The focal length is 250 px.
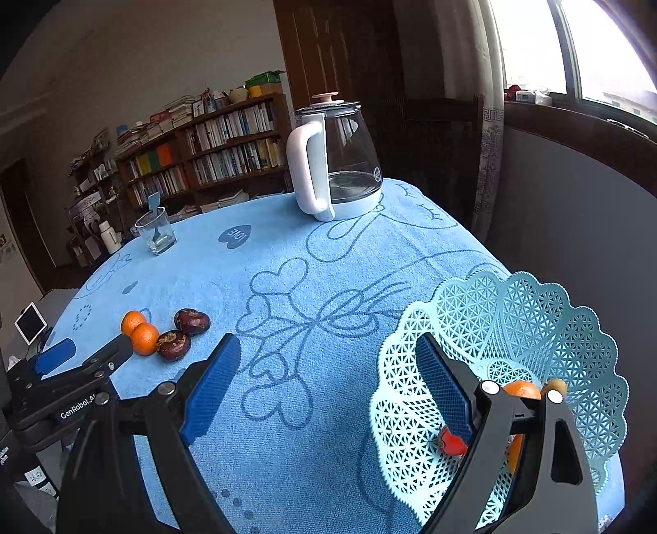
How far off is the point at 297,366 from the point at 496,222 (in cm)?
107.8

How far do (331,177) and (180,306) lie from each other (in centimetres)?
28.9

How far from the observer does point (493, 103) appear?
636 mm

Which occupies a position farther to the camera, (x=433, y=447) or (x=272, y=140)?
(x=272, y=140)

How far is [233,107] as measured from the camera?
1.359m

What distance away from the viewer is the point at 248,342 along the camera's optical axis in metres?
0.238

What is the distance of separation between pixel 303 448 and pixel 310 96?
1886mm

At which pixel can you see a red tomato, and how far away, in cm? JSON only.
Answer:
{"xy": [450, 443], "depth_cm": 11.9}

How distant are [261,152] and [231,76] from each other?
2.192 ft

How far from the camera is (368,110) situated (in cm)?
150.4

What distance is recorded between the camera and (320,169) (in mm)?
345

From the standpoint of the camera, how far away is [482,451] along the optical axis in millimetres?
43

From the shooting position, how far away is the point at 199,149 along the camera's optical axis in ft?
5.200

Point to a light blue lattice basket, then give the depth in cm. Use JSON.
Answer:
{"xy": [534, 325], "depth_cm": 16.7}

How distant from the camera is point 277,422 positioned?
170mm

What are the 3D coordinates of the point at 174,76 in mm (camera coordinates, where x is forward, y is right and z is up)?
(1272, -1189, 1514)

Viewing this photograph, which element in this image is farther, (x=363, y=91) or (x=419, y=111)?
(x=363, y=91)

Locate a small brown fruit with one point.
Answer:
(555, 385)

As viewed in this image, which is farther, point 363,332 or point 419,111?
point 419,111

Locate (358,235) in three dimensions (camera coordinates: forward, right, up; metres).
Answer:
(0.353, 0.047, 0.048)
